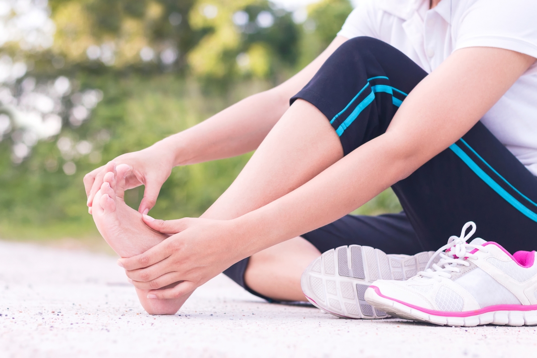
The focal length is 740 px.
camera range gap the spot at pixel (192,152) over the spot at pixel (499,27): 18 centimeters
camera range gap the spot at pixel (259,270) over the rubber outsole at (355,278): 23 centimeters
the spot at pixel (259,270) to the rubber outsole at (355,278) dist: 26 centimeters
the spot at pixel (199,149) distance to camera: 118 centimeters
